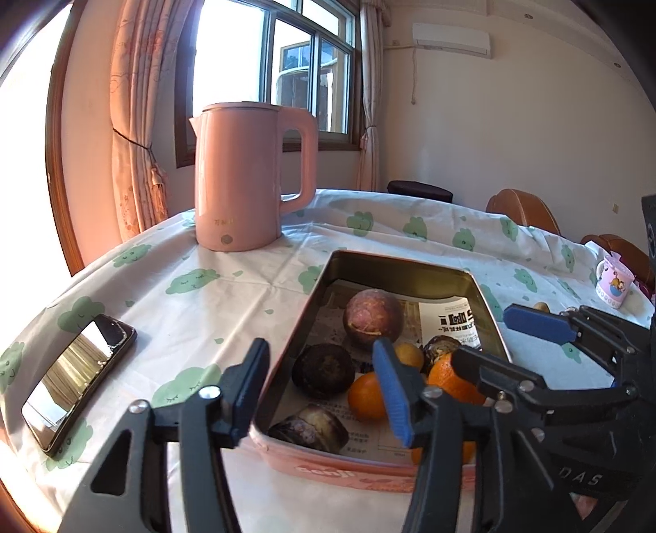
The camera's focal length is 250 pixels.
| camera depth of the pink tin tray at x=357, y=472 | 3.4 inches |
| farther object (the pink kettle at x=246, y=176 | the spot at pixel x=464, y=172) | the spot at pixel x=464, y=172 |
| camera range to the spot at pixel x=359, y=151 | 84.5 inches |
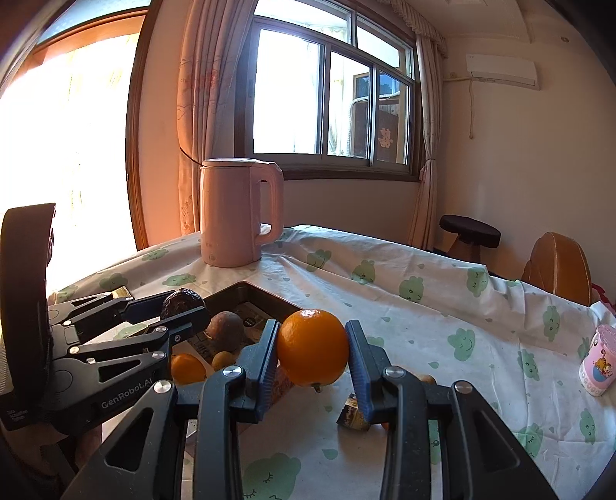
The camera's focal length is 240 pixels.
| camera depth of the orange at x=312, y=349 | 3.8 inches |
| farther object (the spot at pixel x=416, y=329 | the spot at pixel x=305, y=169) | the spot at pixel x=305, y=169 |
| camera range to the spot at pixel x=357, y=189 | 64.8 inches |
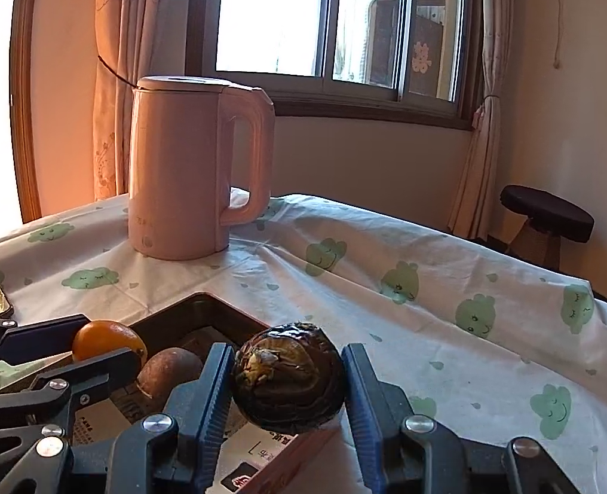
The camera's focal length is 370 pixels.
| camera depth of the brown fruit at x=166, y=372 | 8.4 inches |
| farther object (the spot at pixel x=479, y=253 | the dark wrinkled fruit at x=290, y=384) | the spot at pixel x=479, y=253 |
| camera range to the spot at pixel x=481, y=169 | 82.2 inches |
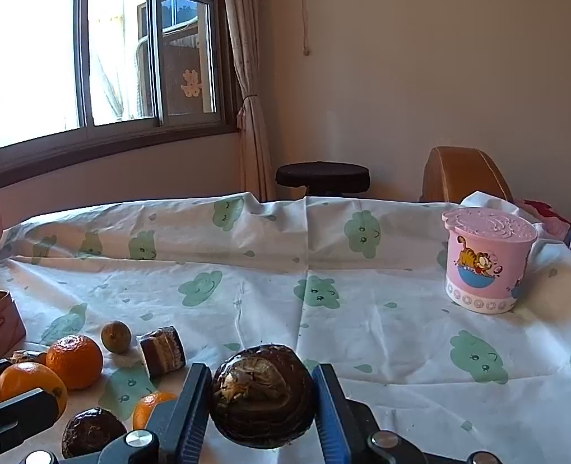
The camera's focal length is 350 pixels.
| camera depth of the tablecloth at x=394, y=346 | 10.1 inches |
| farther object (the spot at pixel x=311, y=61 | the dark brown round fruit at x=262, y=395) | the spot at pixel x=311, y=61 |
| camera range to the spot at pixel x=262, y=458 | 6.3 inches |
